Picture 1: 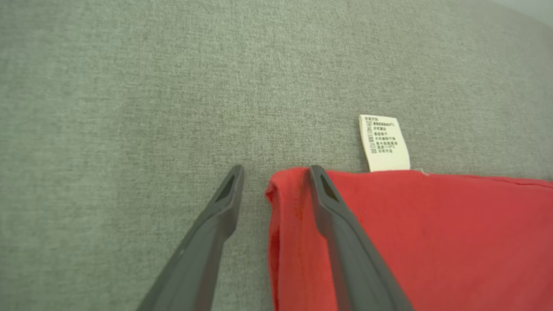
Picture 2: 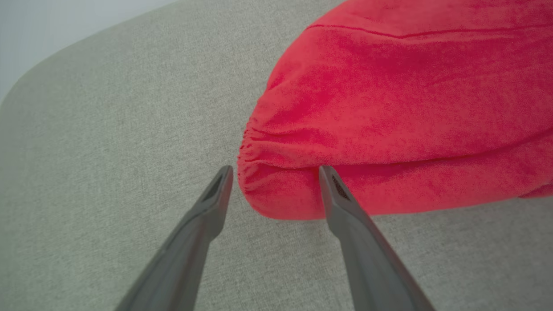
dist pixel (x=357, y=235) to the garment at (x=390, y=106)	7.4 centimeters.
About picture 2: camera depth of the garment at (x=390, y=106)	11.2 centimeters.
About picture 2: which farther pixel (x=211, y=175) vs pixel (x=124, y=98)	Pixel (x=124, y=98).
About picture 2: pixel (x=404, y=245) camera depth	12.7 centimeters.
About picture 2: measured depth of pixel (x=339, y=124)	11.1 centimeters.
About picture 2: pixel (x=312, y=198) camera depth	10.8 centimeters.
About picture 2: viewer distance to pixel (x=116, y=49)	22.3 centimeters.
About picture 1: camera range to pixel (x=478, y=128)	13.4 centimeters.
